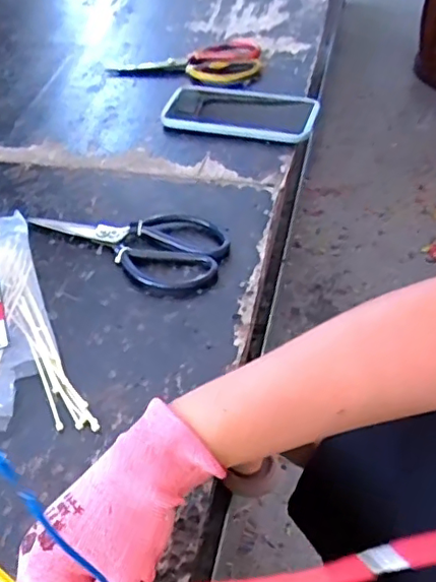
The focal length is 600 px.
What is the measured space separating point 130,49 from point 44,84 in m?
0.150

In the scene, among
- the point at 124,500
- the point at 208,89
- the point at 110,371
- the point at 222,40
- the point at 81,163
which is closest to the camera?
the point at 124,500

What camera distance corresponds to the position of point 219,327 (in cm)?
50.3

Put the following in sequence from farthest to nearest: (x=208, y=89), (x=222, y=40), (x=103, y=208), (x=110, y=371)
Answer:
(x=222, y=40) > (x=208, y=89) > (x=103, y=208) > (x=110, y=371)

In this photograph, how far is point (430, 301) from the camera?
31.7 centimetres

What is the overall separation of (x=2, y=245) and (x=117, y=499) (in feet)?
1.156

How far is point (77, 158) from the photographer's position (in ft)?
2.228

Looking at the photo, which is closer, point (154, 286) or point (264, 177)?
point (154, 286)

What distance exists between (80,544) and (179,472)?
0.060 m

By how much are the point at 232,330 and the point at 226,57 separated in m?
0.464

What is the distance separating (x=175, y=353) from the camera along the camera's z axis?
48.6 cm

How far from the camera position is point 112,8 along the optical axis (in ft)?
3.255

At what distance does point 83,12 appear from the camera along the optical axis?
3.342ft

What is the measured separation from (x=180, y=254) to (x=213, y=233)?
0.133ft

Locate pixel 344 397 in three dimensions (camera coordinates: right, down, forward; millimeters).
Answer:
(63, 56, 311)

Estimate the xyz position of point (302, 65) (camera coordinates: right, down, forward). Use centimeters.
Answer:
(9.9, -27.4, 81.1)

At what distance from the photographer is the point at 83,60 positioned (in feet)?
2.902

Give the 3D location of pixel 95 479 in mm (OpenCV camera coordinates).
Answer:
(-63, 97, 292)

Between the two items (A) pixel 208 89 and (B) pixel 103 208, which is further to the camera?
(A) pixel 208 89

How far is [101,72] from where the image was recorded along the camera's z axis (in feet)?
2.777

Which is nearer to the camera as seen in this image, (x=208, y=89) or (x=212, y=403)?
(x=212, y=403)

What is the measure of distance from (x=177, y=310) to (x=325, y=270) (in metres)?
0.868

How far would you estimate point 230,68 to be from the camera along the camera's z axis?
31.49 inches
